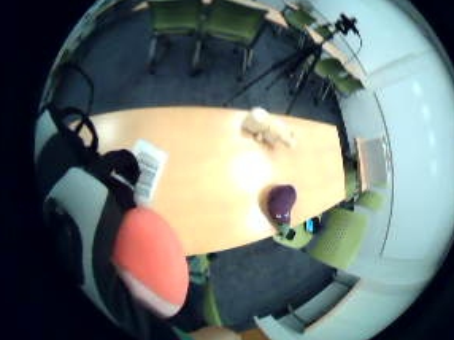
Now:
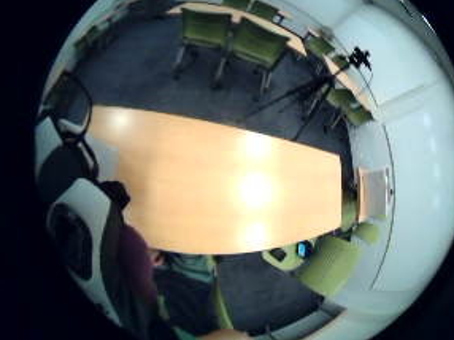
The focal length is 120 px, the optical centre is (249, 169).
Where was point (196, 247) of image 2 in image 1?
[204, 243]
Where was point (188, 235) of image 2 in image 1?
[194, 233]
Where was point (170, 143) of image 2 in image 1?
[155, 138]
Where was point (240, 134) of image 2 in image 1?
[230, 113]
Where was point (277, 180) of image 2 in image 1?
[277, 158]
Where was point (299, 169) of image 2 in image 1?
[298, 143]
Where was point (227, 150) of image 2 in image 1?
[219, 133]
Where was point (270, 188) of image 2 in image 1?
[272, 167]
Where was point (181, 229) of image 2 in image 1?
[186, 228]
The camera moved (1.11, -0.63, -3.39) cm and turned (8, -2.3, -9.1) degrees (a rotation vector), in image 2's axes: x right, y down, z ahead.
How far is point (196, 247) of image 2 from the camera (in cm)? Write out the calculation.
Match in image 1: (204, 243)
Lens distortion: too large to triangulate
Depth ≈ 30.8 cm
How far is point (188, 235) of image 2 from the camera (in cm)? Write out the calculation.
Match in image 1: (194, 233)
Lens distortion: too large to triangulate
Depth ≈ 30.6 cm
